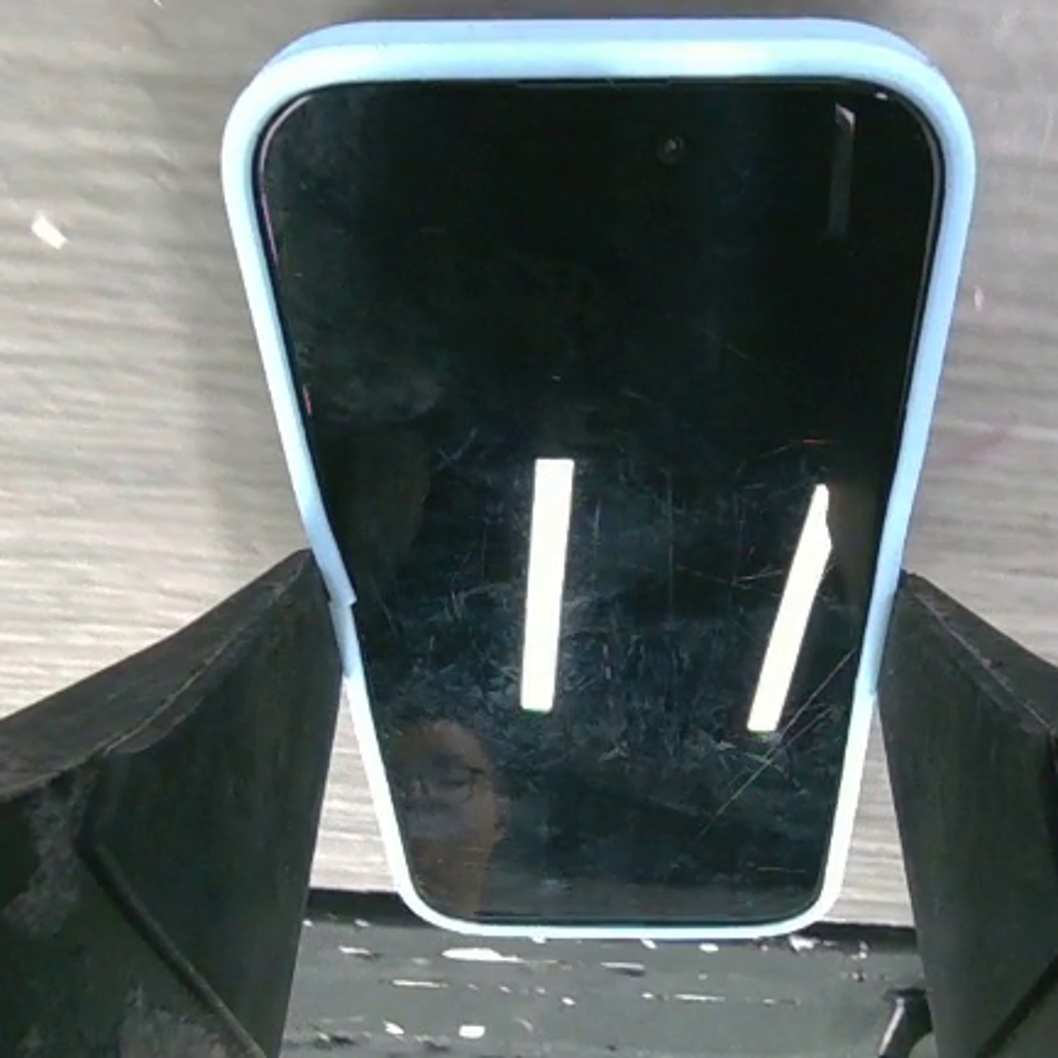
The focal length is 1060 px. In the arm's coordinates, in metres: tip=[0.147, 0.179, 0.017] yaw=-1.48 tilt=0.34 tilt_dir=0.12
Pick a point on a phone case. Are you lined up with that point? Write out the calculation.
Phone case: pixel (426, 50)
Going straight down, the gripper lands at: (615, 594)
Offset right in the image ≈ -0.017 m
Offset up in the image ≈ 0.075 m
Image right, in the arm's axes = (cos(yaw), sin(yaw)) = (cos(-1.48), sin(-1.48)) = (0.091, -0.996)
Image up, in the arm's axes = (-sin(yaw), cos(yaw)) = (0.996, 0.091)
Move = offset right × image right + offset up × image up = -0.017 × (0.091, -0.996) + 0.075 × (0.996, 0.091) = (0.073, 0.024) m
Target = tip + move = (0.147, 0.179) + (0.073, 0.024) = (0.220, 0.203) m
Distance to move = √(0.073² + 0.024²) = 0.077 m
Lined up (within 0.02 m)? 0.077 ≥ 0.02, so no
